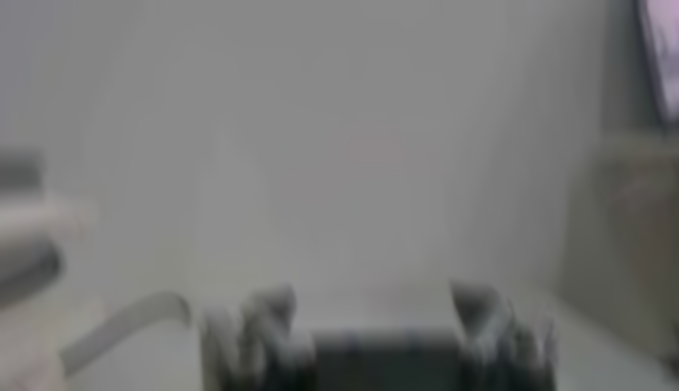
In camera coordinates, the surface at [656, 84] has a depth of 55 cm.
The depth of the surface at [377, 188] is 61 cm.
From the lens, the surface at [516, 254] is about 65 cm away.
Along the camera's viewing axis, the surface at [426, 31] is 60 cm out.
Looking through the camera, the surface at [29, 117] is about 57 cm away.
